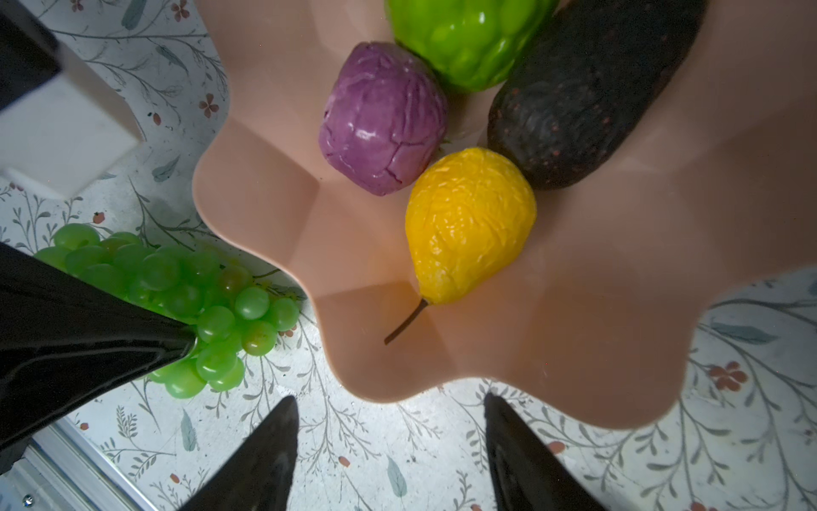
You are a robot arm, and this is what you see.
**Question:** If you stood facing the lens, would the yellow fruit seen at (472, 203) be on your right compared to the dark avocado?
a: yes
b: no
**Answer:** a: yes

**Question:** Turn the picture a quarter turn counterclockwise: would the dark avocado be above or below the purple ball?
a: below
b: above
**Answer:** b: above

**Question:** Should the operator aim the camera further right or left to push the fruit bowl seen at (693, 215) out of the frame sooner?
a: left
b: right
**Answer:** a: left

